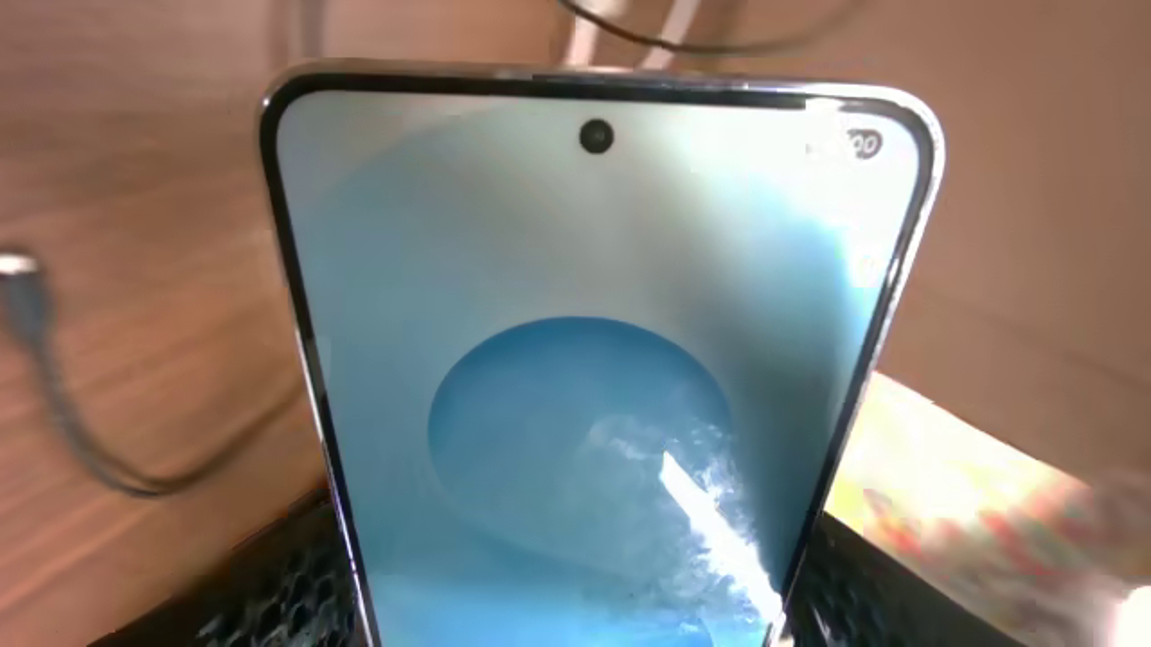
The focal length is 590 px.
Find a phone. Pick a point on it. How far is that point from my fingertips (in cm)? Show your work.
Where the fingertips would meet: pixel (570, 531), depth ≈ 9.5 cm
Phone: pixel (597, 252), depth ≈ 6.6 cm
Ahead = object depth − fingertip depth = 6.6 − 9.5 = -2.9 cm
Right of the fingertips ≈ 0.3 cm
Down from the fingertips ≈ -4.2 cm
Distance = √(ahead² + right² + down²) = √((-2.9)² + 0.3² + (-4.2)²) = 5.1 cm
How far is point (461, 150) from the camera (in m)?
0.061
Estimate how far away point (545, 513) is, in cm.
8.2
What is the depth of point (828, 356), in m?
0.071
